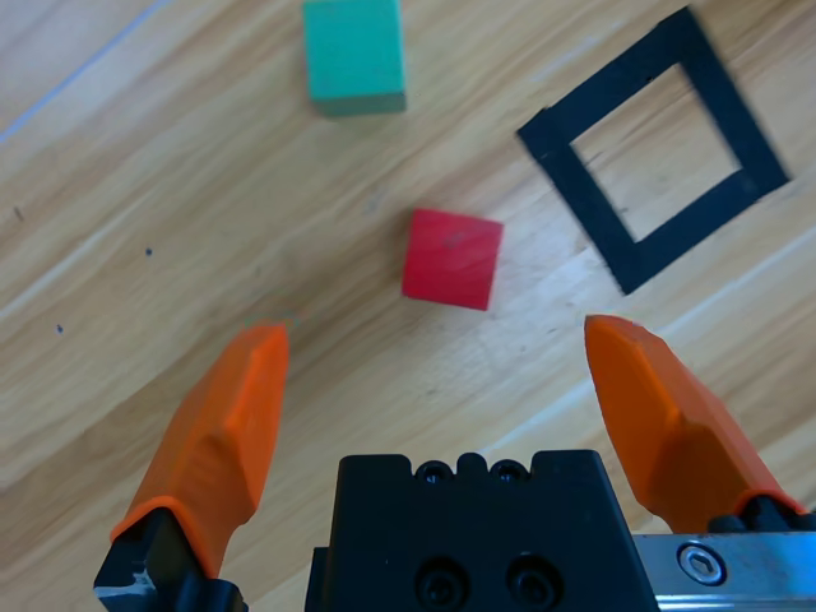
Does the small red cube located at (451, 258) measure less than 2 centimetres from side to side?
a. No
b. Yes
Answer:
a.
